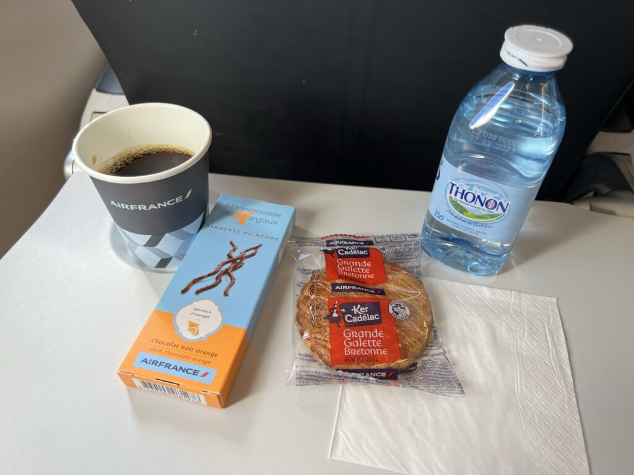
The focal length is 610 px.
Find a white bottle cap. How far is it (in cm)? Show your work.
Pixel: (535, 48)
Endpoints: (502, 46), (571, 51)
Size in pixels = √((571 - 502)² + (51 - 46)²) = 69 px
Physical size ≈ 3.3 cm
Depth = focal length · physical size / size in pixels = 610 · 3.3 / 69 = 29.2 cm
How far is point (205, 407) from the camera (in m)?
0.304
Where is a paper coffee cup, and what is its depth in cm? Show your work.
Pixel: (155, 194)
Endpoints: (130, 106), (174, 266)
Size in pixels = √((174 - 130)² + (266 - 106)²) = 166 px
Physical size ≈ 9.5 cm
Depth = focal length · physical size / size in pixels = 610 · 9.5 / 166 = 34.9 cm
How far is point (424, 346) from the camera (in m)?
0.325
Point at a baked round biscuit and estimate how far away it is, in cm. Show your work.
Pixel: (394, 291)
Endpoints: (296, 315), (433, 318)
Size in pixels = √((433 - 296)² + (318 - 315)²) = 137 px
Physical size ≈ 7.6 cm
Depth = focal length · physical size / size in pixels = 610 · 7.6 / 137 = 33.8 cm
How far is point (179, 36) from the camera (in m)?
0.387
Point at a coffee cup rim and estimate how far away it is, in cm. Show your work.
Pixel: (142, 177)
Endpoints: (73, 158), (211, 137)
Size in pixels = √((211 - 73)² + (158 - 137)²) = 140 px
Physical size ≈ 7.4 cm
Depth = focal length · physical size / size in pixels = 610 · 7.4 / 140 = 32.2 cm
